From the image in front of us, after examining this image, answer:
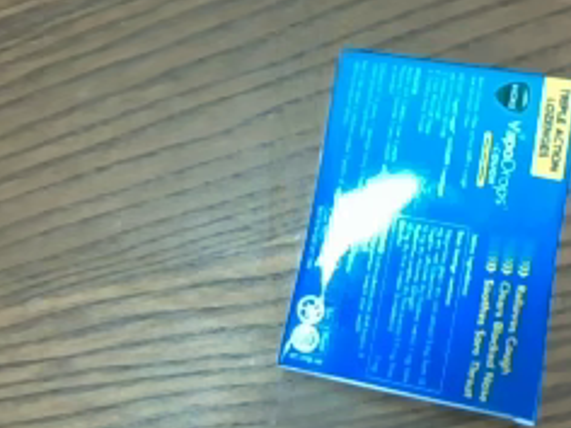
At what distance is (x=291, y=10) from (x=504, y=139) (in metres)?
0.099

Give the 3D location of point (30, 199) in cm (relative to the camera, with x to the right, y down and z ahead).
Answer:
(-10.2, -0.6, 30.4)

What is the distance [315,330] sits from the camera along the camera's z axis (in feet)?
0.868

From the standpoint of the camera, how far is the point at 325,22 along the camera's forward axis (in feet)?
1.022

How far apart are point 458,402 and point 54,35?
21.0cm

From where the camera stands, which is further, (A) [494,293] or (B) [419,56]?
(B) [419,56]

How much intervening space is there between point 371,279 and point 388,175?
0.117 feet

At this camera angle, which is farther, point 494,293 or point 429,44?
point 429,44

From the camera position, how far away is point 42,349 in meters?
0.293

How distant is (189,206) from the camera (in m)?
0.301

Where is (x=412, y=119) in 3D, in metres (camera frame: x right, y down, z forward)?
(0.042, -0.032, 0.274)

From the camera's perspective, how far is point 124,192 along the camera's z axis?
303mm

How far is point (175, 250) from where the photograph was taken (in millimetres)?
298

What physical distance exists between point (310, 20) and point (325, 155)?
0.068 metres

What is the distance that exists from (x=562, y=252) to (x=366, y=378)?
8.6 cm

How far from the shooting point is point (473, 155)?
270 mm

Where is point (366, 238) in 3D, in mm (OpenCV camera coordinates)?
(26, 8, 268)

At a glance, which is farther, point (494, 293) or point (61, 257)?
point (61, 257)

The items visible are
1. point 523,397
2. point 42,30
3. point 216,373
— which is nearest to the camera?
point 523,397

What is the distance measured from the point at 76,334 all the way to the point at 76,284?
2.0 cm

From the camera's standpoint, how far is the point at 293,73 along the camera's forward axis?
1.012 feet

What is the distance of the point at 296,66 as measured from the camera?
0.309 meters

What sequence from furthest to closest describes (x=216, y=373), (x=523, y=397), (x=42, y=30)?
(x=42, y=30)
(x=216, y=373)
(x=523, y=397)
